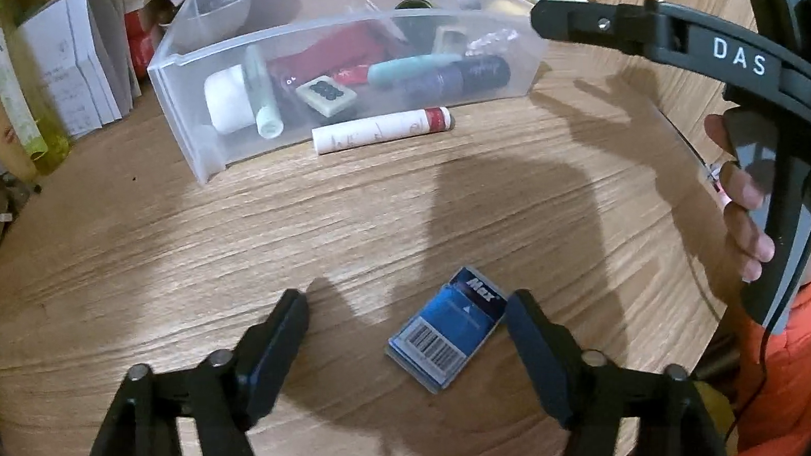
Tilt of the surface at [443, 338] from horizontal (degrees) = 1
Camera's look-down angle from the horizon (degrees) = 56
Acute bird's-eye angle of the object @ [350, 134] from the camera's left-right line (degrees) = 20
